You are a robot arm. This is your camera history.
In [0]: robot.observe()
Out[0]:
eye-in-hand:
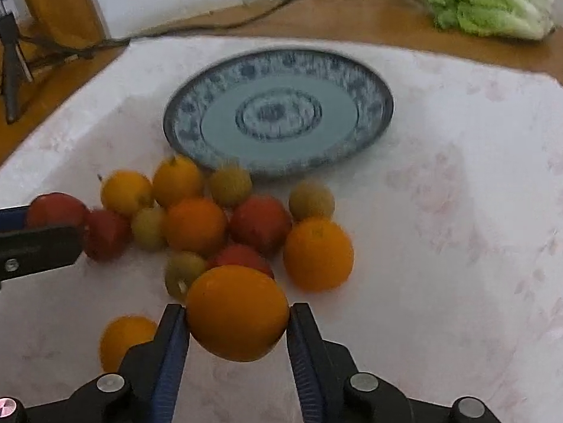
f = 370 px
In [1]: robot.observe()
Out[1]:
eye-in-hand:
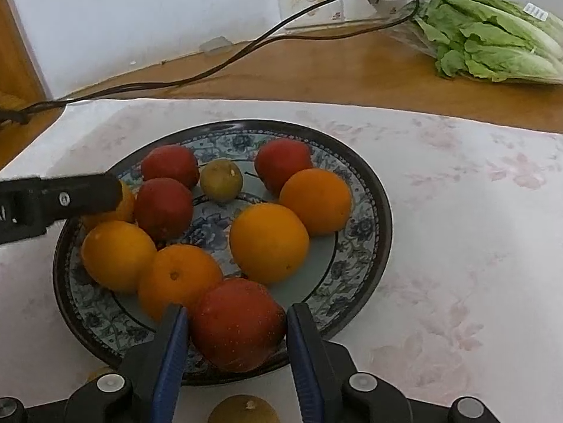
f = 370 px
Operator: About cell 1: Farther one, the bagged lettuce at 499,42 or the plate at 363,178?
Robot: The bagged lettuce is further.
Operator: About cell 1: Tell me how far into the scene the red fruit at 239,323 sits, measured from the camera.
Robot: The camera is 11.0 centimeters from the red fruit at 239,323.
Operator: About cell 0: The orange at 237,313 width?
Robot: I'd say 3.3 centimeters.
